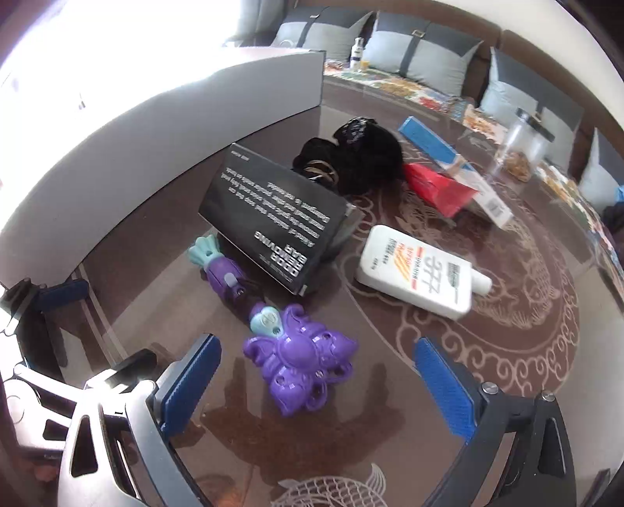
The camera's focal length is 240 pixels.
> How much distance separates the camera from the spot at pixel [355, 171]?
0.19 metres
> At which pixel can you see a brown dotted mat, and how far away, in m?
no brown dotted mat visible
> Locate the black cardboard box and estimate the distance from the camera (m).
[273, 218], 0.13 metres
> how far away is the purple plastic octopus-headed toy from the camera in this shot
0.11 metres
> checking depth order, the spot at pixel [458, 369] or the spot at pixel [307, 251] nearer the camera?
the spot at pixel [458, 369]
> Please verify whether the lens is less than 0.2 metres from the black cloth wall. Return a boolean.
not in the image
